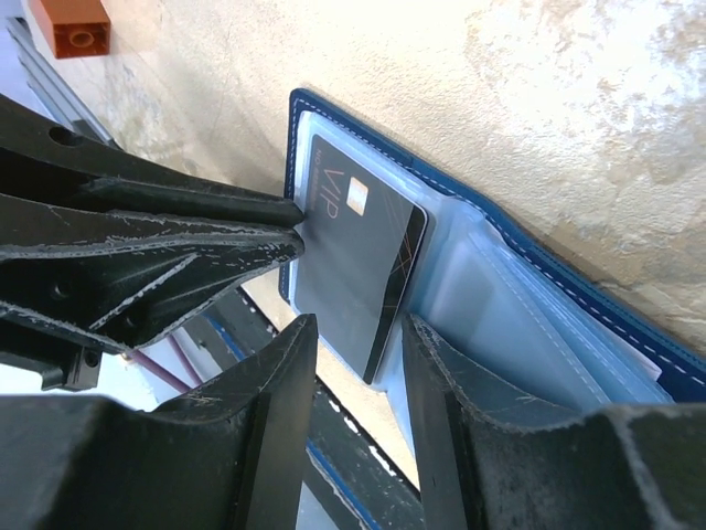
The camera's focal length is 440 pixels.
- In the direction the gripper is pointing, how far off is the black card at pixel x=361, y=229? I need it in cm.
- 2.1 cm
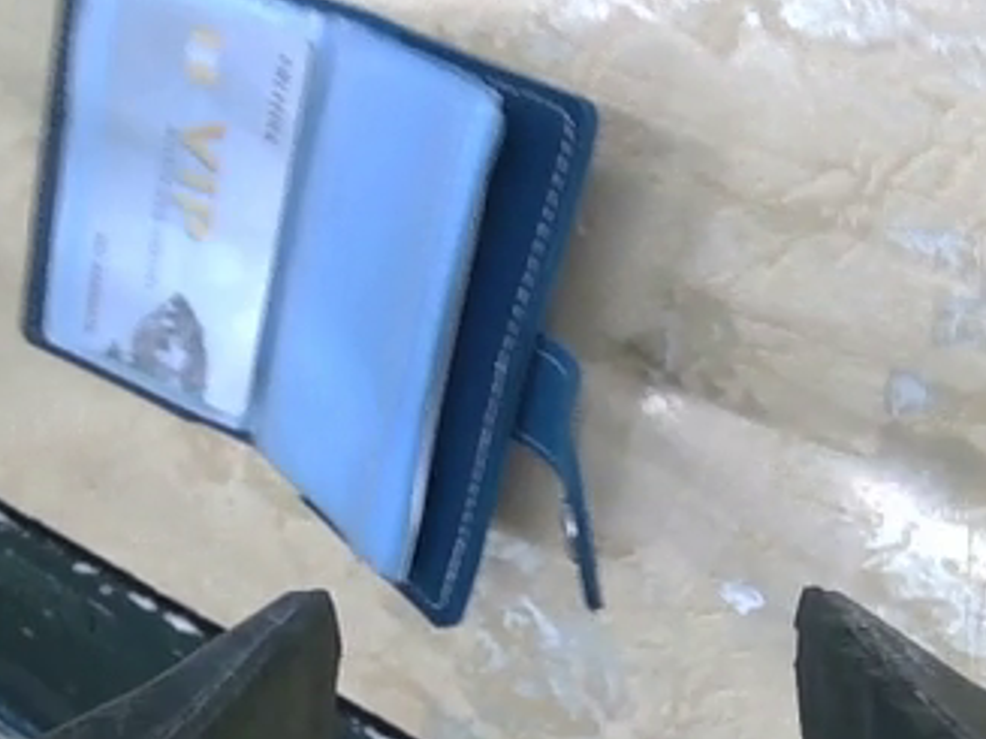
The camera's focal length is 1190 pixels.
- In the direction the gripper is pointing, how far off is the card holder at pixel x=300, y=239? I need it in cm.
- 11.9 cm
